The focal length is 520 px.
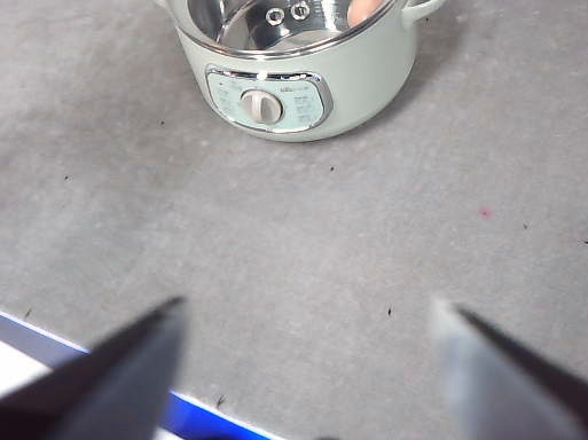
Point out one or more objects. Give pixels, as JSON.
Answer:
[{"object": "blue strip", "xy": [230, 430]}]

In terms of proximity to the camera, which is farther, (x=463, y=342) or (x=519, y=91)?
(x=519, y=91)

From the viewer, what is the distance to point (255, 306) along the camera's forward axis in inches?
18.76

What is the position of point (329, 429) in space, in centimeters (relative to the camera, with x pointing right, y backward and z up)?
(2.8, -41.3, -16.6)

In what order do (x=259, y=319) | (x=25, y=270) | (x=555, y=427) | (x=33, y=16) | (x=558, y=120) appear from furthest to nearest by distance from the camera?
1. (x=33, y=16)
2. (x=25, y=270)
3. (x=558, y=120)
4. (x=259, y=319)
5. (x=555, y=427)

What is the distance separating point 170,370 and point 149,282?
41.0cm

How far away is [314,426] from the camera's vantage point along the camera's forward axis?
0.416 metres

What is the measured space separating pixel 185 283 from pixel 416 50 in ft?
1.108

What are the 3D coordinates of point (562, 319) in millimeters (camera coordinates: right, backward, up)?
(220, -417, -81)

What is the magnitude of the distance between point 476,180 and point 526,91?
0.408ft

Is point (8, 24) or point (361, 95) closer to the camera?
point (361, 95)

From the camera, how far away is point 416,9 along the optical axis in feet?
1.486

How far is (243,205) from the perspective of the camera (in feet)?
1.743

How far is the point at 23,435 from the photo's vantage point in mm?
67

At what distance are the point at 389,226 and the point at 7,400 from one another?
1.400ft

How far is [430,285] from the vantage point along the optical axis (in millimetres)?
453

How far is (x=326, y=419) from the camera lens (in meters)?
0.417

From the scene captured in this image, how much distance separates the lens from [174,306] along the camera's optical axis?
494 millimetres
